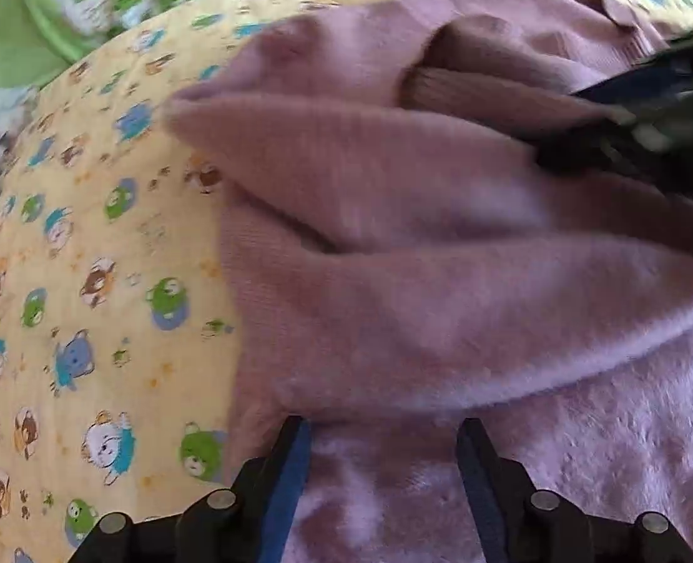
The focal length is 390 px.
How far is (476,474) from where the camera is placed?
0.281 ft

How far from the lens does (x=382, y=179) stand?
0.13 meters

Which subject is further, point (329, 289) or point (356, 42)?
point (356, 42)

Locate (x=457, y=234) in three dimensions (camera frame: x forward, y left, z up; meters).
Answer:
(0.131, -0.039, 0.017)

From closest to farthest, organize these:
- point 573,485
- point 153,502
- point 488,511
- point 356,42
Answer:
1. point 488,511
2. point 573,485
3. point 153,502
4. point 356,42

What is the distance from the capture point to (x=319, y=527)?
0.11 metres

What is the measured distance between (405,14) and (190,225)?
177mm

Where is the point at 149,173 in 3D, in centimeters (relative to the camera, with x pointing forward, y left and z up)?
(19.8, 11.5, 6.5)

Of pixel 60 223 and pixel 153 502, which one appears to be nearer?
pixel 153 502

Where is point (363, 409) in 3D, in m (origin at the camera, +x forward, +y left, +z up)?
(0.116, -0.005, -0.040)

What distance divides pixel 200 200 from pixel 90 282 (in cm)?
7.9

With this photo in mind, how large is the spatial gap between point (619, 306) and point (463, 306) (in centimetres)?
5.6

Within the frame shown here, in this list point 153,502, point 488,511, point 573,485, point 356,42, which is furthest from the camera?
point 356,42

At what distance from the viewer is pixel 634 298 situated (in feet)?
0.35

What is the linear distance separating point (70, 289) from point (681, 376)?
0.30 meters

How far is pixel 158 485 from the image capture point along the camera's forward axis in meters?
0.13

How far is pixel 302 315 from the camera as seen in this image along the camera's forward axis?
12.9cm

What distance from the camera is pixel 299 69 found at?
0.18 m

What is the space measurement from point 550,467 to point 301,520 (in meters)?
0.09

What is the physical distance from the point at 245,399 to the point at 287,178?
0.267ft

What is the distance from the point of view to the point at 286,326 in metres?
0.13

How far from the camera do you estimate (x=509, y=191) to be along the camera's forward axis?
0.12 meters

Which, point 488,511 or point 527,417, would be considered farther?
point 527,417
